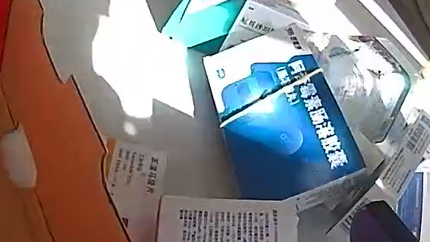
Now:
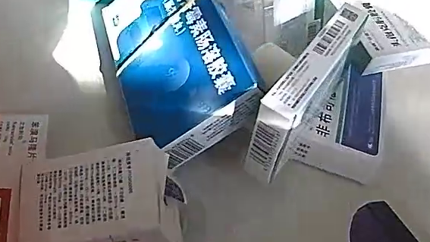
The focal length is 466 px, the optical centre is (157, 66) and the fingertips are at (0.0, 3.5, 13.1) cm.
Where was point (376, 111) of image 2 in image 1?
[419, 206]
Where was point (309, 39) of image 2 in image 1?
[382, 132]
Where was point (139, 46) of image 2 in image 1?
[249, 105]
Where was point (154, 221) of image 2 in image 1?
out of view
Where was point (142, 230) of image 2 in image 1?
out of view
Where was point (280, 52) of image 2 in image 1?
[365, 139]
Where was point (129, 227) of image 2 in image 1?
out of view
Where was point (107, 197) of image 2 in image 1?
out of view
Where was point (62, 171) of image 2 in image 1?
[208, 212]
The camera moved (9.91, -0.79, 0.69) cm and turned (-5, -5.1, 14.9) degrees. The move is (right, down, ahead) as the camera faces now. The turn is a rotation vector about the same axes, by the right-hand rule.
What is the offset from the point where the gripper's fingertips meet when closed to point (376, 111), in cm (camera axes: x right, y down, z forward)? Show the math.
Match in image 1: (419, 206)
Lens distortion: too large to triangulate
Depth by eye ≈ 28.6 cm
Right of the camera ≈ 14.6 cm
Down from the camera ≈ 3.0 cm
From the fingertips = (right, down, depth) - fingertips = (14.6, 3.0, 28.6) - (0.0, 3.5, 13.1) = (14.6, -0.5, 15.5) cm
Between the fingers? no
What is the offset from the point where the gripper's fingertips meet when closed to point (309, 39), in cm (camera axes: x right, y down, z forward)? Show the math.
Match in image 1: (382, 132)
Lens distortion: too large to triangulate
Depth by eye ≈ 29.9 cm
Right of the camera ≈ 10.1 cm
Down from the camera ≈ -1.8 cm
From the fingertips = (right, down, depth) - fingertips = (10.1, -1.8, 29.9) - (0.0, 3.5, 13.1) = (10.1, -5.3, 16.8) cm
Between the fingers? no
